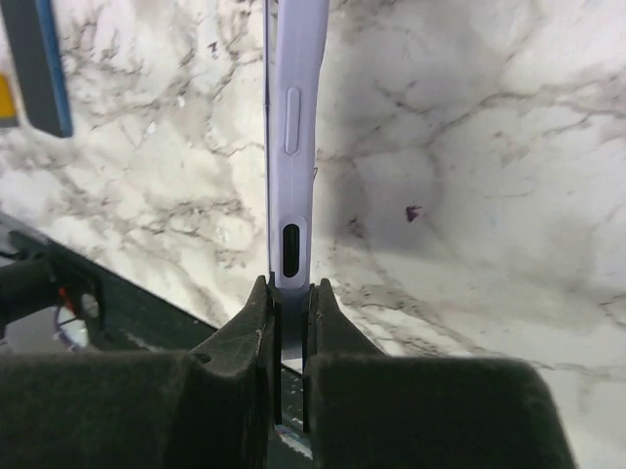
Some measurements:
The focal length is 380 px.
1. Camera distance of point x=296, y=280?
Around 12 cm.
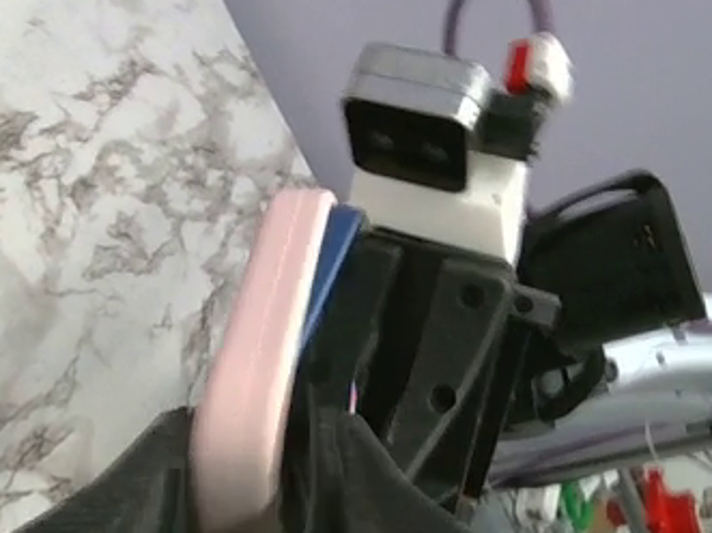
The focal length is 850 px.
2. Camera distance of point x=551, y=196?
Around 77 cm.
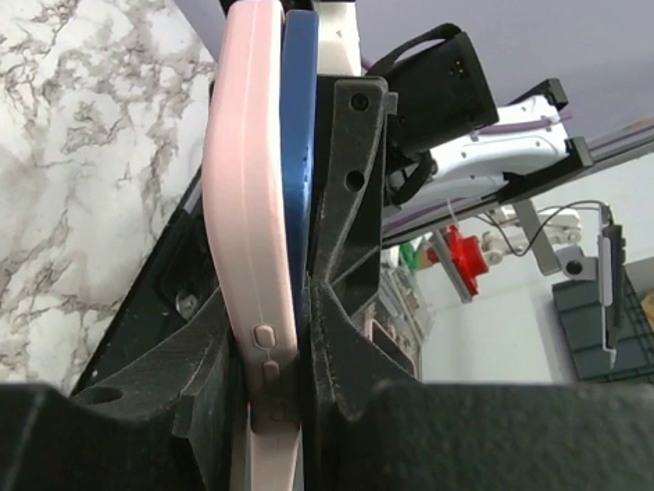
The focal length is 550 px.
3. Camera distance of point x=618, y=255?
Around 66 cm.
